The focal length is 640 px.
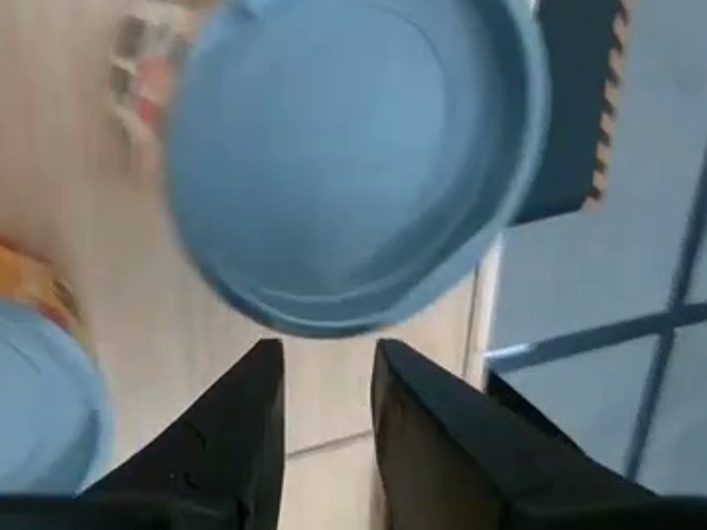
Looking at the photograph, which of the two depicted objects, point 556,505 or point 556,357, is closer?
point 556,505

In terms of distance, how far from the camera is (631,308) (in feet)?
5.833

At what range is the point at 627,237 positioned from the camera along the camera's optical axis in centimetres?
165.0

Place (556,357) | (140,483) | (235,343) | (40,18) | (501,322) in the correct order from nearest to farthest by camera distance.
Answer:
(140,483), (40,18), (235,343), (501,322), (556,357)

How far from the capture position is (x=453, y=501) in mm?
74

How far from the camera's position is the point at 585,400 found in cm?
186.4

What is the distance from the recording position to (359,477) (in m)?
0.278

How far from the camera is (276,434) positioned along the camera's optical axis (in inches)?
3.46

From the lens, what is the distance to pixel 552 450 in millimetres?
72

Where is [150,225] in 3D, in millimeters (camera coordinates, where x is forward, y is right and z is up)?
(190, -62, 12)

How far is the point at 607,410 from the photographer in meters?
1.926

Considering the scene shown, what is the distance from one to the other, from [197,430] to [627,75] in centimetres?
154.4

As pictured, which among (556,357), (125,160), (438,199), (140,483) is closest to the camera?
(140,483)

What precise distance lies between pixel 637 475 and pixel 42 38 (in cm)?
233.4

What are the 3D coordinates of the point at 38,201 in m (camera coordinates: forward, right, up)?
(0.172, -0.089, 0.018)

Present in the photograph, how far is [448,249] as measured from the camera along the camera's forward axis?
0.398 feet

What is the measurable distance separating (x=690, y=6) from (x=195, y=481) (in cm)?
165.0

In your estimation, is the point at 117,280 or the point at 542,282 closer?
the point at 117,280

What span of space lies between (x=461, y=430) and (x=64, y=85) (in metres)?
0.142

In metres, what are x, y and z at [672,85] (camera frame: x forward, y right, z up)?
(1.509, 0.696, 0.397)

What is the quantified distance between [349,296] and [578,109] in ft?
4.554

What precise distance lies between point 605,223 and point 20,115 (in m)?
1.585

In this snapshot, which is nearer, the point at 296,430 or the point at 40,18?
the point at 40,18
